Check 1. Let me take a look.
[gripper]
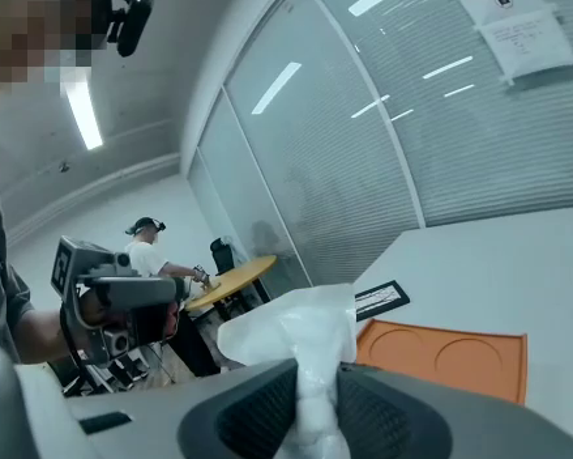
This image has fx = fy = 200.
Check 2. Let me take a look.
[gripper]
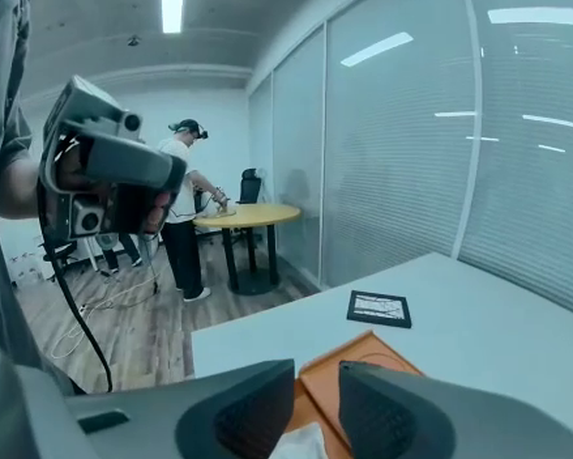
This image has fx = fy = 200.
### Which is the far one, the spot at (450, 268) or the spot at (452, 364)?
spot at (450, 268)

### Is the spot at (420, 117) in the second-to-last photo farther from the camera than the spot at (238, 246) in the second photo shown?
No.

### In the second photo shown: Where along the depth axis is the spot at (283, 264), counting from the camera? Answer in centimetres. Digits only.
244.0

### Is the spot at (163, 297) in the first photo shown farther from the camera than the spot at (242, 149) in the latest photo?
No.

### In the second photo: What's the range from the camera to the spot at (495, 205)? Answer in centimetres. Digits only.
53.4

